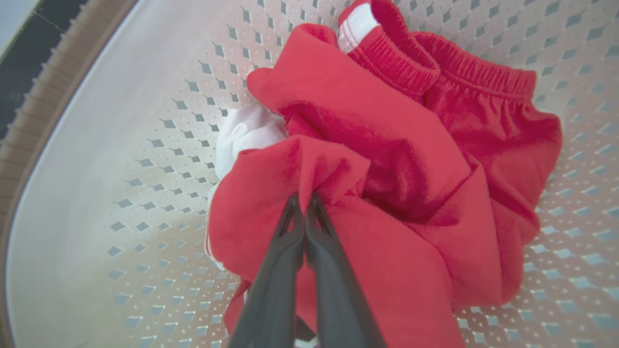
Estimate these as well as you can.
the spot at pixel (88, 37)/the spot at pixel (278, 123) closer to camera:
spot at pixel (88, 37)
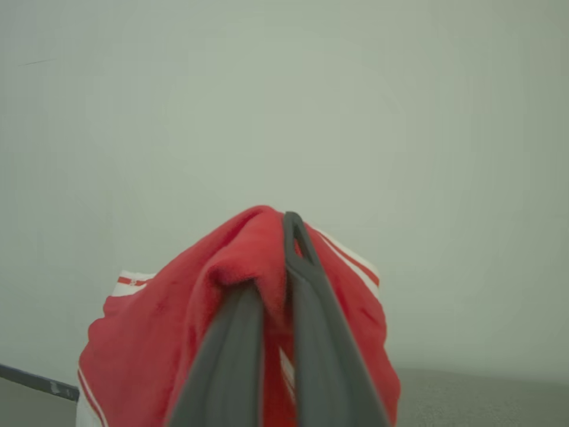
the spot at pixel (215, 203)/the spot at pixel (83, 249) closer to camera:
spot at pixel (215, 203)
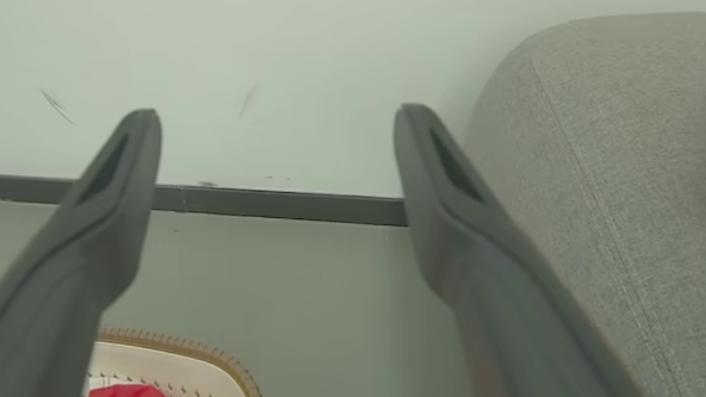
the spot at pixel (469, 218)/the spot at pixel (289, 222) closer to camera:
spot at pixel (469, 218)
